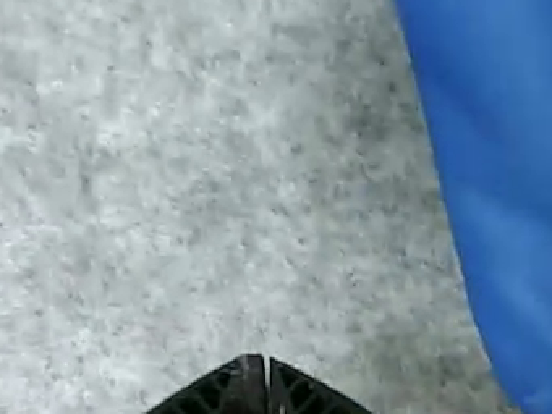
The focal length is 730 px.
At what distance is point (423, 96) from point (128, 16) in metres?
0.059

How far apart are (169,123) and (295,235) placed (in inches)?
1.38

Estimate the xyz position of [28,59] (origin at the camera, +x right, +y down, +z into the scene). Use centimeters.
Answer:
(-4.9, -2.9, 14.9)

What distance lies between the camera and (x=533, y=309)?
0.148 meters

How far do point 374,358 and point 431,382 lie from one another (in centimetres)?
1.5

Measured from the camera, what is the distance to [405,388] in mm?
167

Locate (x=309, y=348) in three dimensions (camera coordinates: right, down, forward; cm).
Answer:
(0.8, 3.2, 16.5)

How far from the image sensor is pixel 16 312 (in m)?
0.165

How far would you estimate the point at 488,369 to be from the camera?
165mm

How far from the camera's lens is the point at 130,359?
6.59 inches

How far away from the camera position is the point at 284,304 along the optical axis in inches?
6.40

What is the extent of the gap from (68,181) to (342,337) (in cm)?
6.8

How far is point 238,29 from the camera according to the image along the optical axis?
5.78 inches

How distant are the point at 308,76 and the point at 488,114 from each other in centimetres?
3.6

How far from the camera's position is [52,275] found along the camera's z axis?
0.162 metres

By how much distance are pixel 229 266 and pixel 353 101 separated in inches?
1.74

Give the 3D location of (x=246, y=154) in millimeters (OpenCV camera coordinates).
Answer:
(-6, -11, 154)

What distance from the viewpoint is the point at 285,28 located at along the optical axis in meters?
0.146
